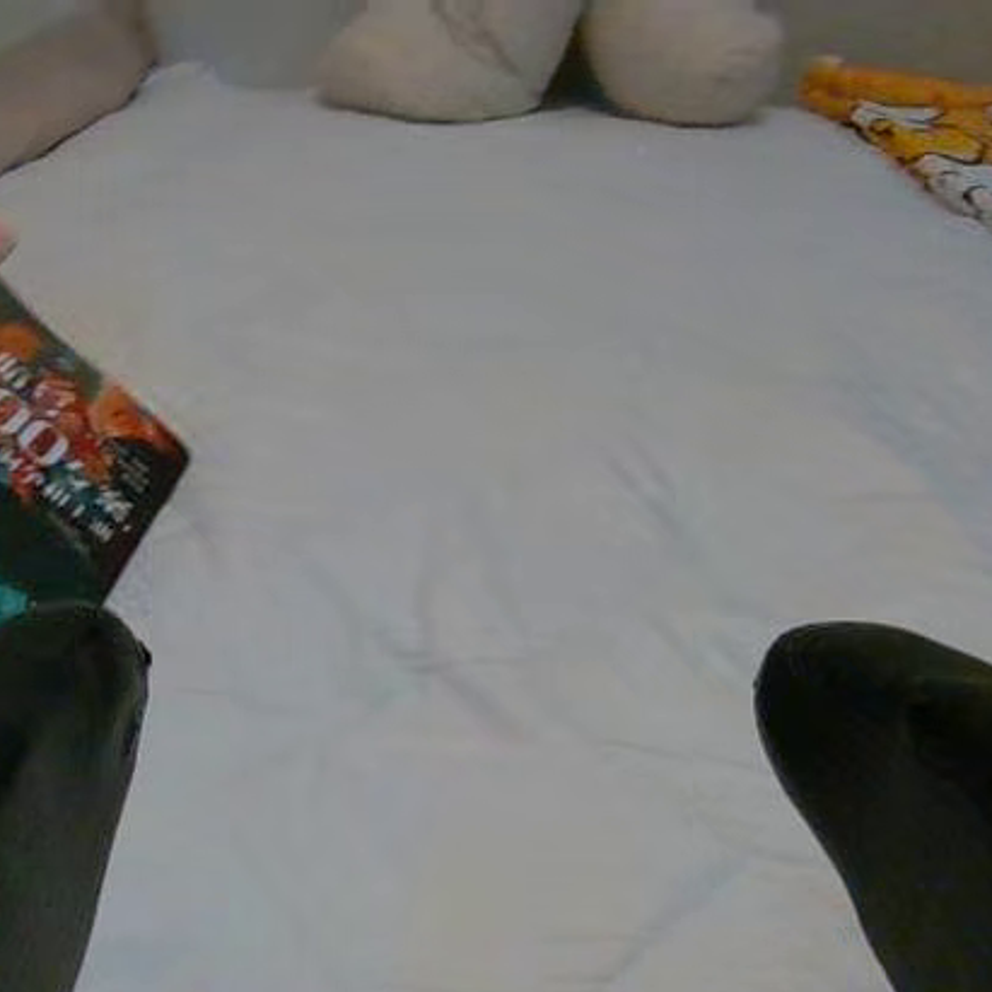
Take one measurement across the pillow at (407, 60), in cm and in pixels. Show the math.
True span ≈ 25.5 cm
Endpoints: (322, 60), (561, 60)
Span in pixels = 561 - 322 = 239 px
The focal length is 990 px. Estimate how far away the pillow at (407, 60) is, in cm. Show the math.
Depth = focal length · true span / span in pixels = 990 · 25.5 / 239 = 105.6 cm
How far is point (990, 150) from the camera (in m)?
0.920
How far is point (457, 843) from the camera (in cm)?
28.6
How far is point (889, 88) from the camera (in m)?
1.080
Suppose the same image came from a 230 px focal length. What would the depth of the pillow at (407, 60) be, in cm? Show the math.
Depth = focal length · true span / span in pixels = 230 · 25.5 / 239 = 24.5 cm
